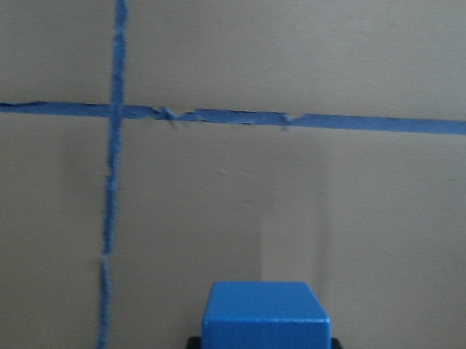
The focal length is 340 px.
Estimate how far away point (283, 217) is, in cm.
24.4
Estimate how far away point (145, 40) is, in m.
0.254
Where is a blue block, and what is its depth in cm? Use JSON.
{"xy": [250, 314], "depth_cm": 14.3}
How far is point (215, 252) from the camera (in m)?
0.244
